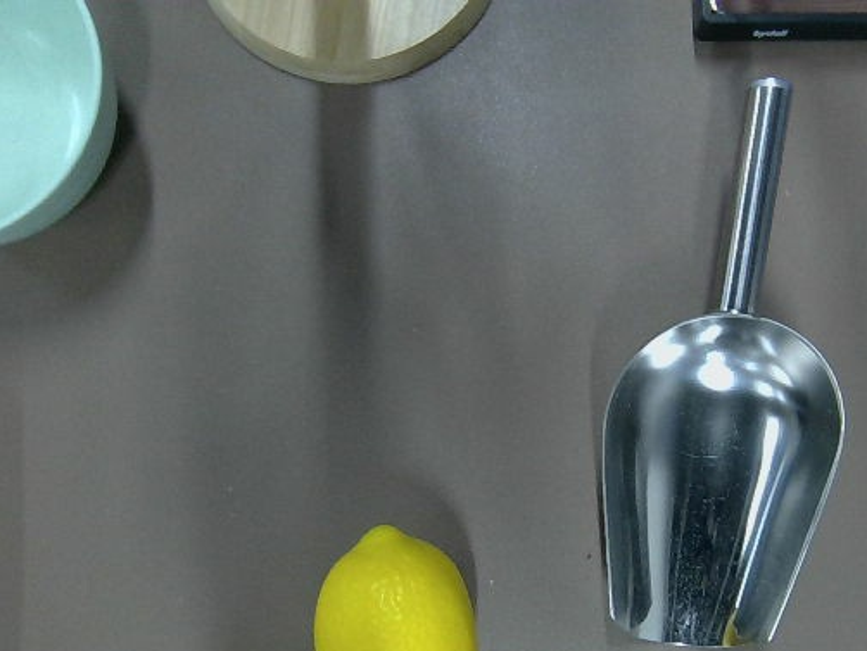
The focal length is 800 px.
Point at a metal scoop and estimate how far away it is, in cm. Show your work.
Pixel: (724, 423)
Opposite edges: (654, 340), (842, 403)
Span in pixels = √((842 − 654)² + (403 − 340)²) = 198 px
True span ≈ 8.0 cm
Depth = focal length × true span ÷ span in pixels = 800 × 8.0 ÷ 198 = 32.3 cm
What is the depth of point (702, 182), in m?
0.368
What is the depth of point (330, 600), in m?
0.312
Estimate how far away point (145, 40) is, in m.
0.374
